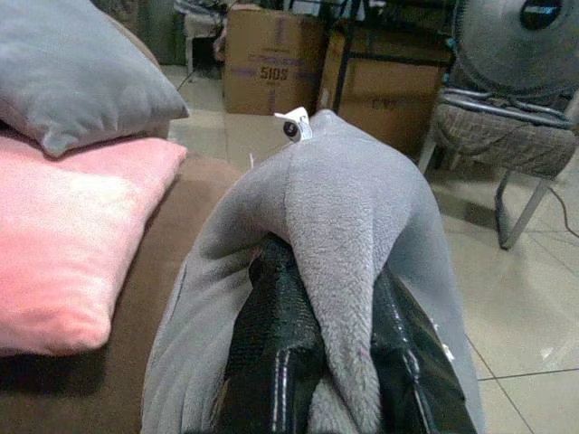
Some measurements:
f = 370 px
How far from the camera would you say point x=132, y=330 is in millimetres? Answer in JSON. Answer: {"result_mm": 338}
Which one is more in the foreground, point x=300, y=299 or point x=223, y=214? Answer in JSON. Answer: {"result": "point x=300, y=299"}
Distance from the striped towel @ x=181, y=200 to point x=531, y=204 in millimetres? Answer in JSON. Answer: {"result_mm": null}
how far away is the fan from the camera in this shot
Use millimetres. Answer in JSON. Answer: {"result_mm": 1068}
